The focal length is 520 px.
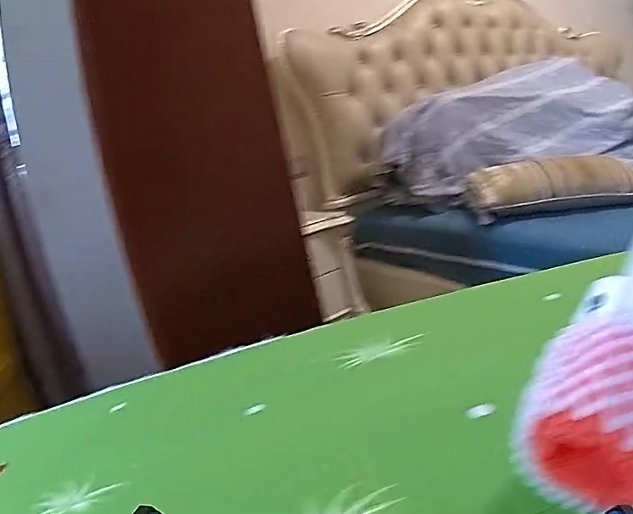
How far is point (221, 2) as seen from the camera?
2.374ft

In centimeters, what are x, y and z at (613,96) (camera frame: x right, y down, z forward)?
(117.6, -72.7, 184.9)

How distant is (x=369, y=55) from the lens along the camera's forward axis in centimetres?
201.8

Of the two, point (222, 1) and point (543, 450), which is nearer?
point (543, 450)

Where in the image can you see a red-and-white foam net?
(608, 414)

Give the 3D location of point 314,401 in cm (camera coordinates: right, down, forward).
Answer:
(-0.2, 9.9, 35.2)

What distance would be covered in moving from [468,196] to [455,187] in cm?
10.7

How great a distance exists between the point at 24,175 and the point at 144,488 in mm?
1311

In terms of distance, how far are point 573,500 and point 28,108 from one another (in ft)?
5.05

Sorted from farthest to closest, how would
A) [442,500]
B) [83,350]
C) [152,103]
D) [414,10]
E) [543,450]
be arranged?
1. [414,10]
2. [83,350]
3. [152,103]
4. [442,500]
5. [543,450]

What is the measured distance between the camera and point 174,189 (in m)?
0.73

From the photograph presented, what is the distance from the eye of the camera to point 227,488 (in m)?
0.28

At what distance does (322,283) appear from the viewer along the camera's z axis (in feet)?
5.68

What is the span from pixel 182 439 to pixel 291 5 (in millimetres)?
2012

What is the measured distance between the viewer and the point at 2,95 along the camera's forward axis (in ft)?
4.57

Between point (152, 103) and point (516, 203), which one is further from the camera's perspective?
point (516, 203)

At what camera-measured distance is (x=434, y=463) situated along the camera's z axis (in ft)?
0.82

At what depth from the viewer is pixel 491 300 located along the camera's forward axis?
453 millimetres
